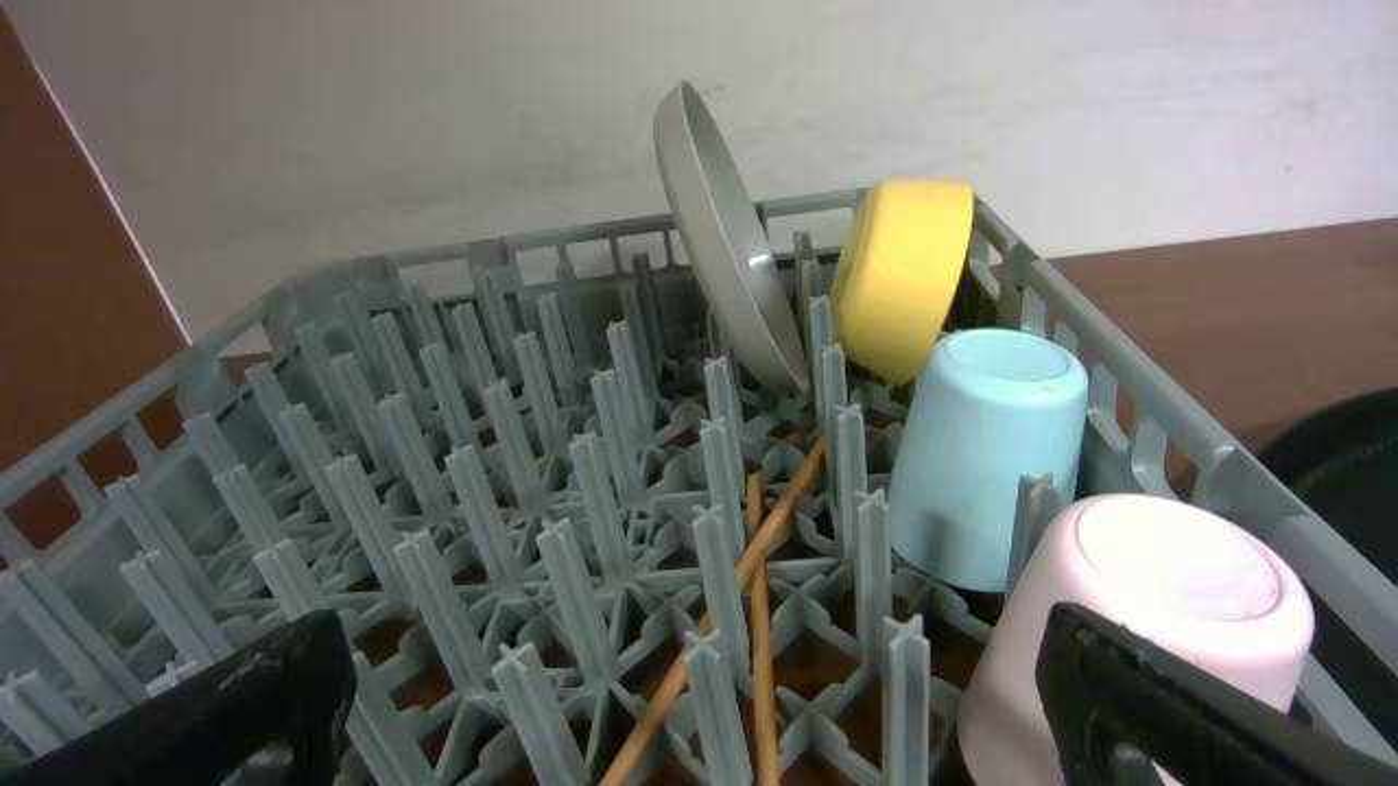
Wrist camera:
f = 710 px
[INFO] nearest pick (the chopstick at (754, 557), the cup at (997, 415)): The cup
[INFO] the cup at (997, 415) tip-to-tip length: 10.4 cm
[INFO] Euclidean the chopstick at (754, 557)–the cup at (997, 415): 11.3 cm
